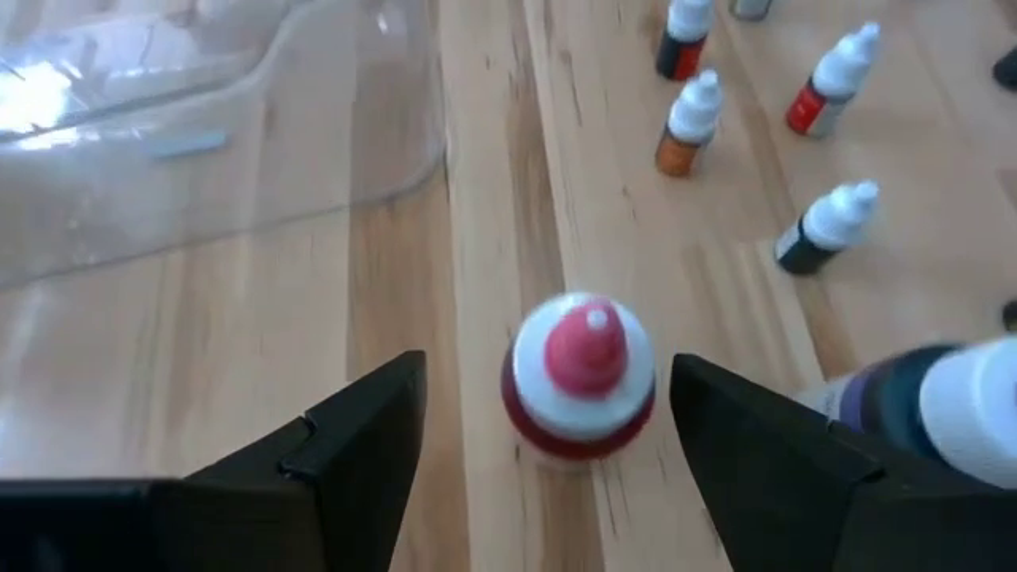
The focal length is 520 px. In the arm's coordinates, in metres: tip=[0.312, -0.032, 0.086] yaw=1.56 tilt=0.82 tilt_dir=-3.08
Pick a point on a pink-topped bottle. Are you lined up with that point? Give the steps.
Pink-topped bottle: pixel (577, 371)
Where the gripper would land, going straight down: (560, 380)
Offset right in the picture ≈ 0.003 m
Offset up in the picture ≈ -0.005 m
Picture right, in the arm's axes = (cos(yaw), sin(yaw)) = (cos(1.56), sin(1.56)) = (0.011, 1.000)
Picture up, in the arm's axes = (-sin(yaw), cos(yaw)) = (-1.000, 0.011)
Move = offset right * picture right + offset up * picture up = 0.003 * (0.011, 1.000) + (-0.005) * (-1.000, 0.011) = (0.005, 0.003) m
Target = tip + move = (0.312, -0.032) + (0.005, 0.003) = (0.317, -0.029) m
Distance to move = sqrt(0.005^2 + 0.003^2) = 0.006 m
Lined up (within 0.02 m)? 0.006 < 0.02, so yes
